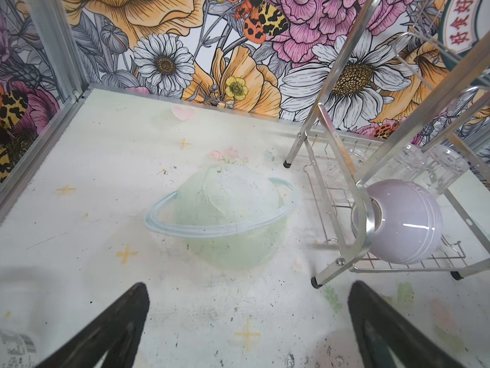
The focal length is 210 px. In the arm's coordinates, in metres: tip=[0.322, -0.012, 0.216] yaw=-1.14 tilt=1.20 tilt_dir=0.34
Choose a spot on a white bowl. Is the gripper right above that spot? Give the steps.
White bowl: pixel (409, 224)
Going straight down, the gripper lands at: (206, 342)
Gap right in the image ≈ 0.223 m
Gap up in the image ≈ 0.101 m
Image right, in the arm's axes = (cos(yaw), sin(yaw)) = (cos(-1.14), sin(-1.14)) = (0.418, -0.909)
Image up, in the arm's axes = (-sin(yaw), cos(yaw)) = (0.909, 0.418)
Move = gap right × image right + gap up × image up = 0.223 × (0.418, -0.909) + 0.101 × (0.909, 0.418) = (0.185, -0.160) m
New position = tip + move = (0.322, -0.012) + (0.185, -0.160) = (0.507, -0.172) m
Length of the move = √(0.185² + (-0.160)²) = 0.245 m
Lined up (within 0.02 m)? 0.245 ≥ 0.02, so no
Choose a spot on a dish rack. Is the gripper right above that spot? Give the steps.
Dish rack: pixel (354, 259)
Going straight down, the gripper lands at: (206, 342)
Gap right in the image ≈ 0.155 m
Gap up in the image ≈ 0.067 m
Image right, in the arm's axes = (cos(yaw), sin(yaw)) = (cos(-1.14), sin(-1.14)) = (0.418, -0.909)
Image up, in the arm's axes = (-sin(yaw), cos(yaw)) = (0.909, 0.418)
Move = gap right × image right + gap up × image up = 0.155 × (0.418, -0.909) + 0.067 × (0.909, 0.418) = (0.126, -0.113) m
New position = tip + move = (0.322, -0.012) + (0.126, -0.113) = (0.448, -0.125) m
Length of the move = √(0.126² + (-0.113)²) = 0.169 m
Lined up (within 0.02 m)? 0.169 ≥ 0.02, so no
